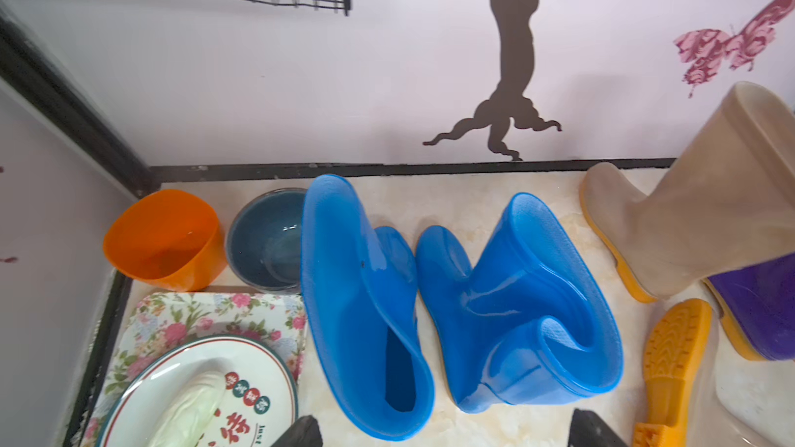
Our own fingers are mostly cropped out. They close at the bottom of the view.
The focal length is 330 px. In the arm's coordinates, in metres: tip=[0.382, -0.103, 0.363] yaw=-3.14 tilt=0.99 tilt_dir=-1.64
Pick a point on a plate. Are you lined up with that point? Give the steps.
Plate: at (256, 413)
Spot straight below the gripper: (409, 446)
Gap right in the image ≈ -0.179 m
Gap up in the image ≈ 0.031 m
Image right, in the arm's axes = (cos(yaw), sin(yaw)) = (cos(-3.14), sin(-3.14)) = (-1.000, -0.002)
Image up, in the arm's axes = (-sin(yaw), cos(yaw)) = (0.002, -1.000)
Move = gap right × image right + gap up × image up = -0.179 × (-1.000, -0.002) + 0.031 × (0.002, -1.000) = (0.179, -0.031) m
Goal = tip + move = (0.382, -0.103) + (0.179, -0.031) = (0.561, -0.134) m
Length of the move = √(0.179² + (-0.031)²) = 0.182 m
Lined up (within 0.02 m)? 0.182 ≥ 0.02, so no
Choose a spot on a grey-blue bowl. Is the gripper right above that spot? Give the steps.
Grey-blue bowl: at (262, 241)
Spot straight below the gripper: (409, 446)
Gap right in the image ≈ -0.210 m
Gap up in the image ≈ 0.227 m
Image right, in the arm's axes = (cos(yaw), sin(yaw)) = (cos(-3.14), sin(-3.14)) = (-1.000, -0.002)
Image up, in the arm's axes = (-sin(yaw), cos(yaw)) = (0.002, -1.000)
Move = gap right × image right + gap up × image up = -0.210 × (-1.000, -0.002) + 0.227 × (0.002, -1.000) = (0.210, -0.227) m
Goal = tip + move = (0.382, -0.103) + (0.210, -0.227) = (0.592, -0.330) m
Length of the move = √(0.210² + (-0.227)²) = 0.309 m
Lined up (within 0.02 m)? 0.309 ≥ 0.02, so no
